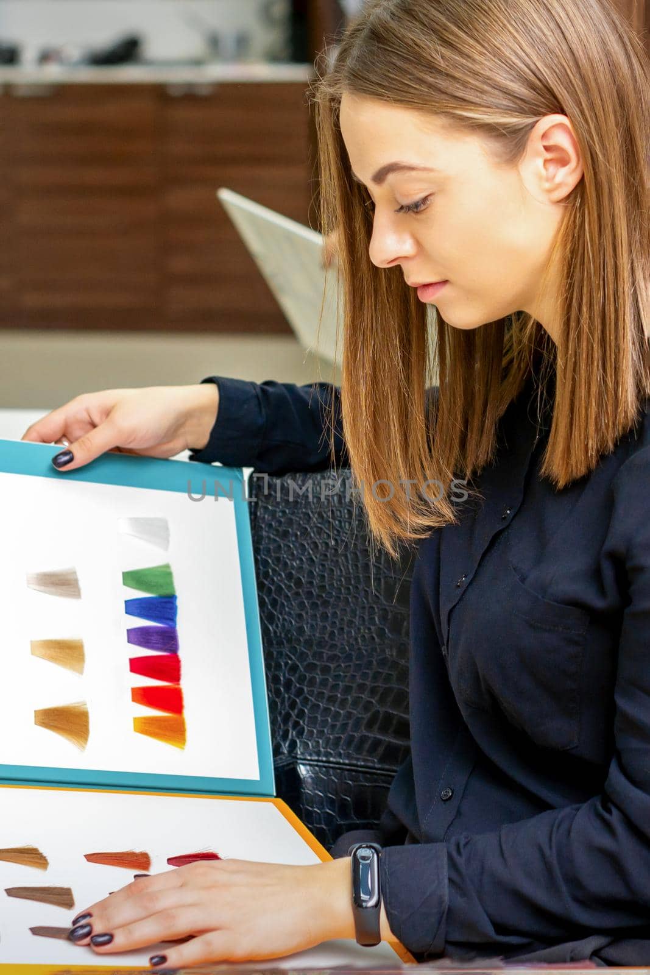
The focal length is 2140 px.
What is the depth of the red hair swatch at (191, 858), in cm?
164.4
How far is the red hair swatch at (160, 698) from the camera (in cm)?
180.2
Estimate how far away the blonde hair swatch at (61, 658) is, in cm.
177.4
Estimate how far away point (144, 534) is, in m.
1.884
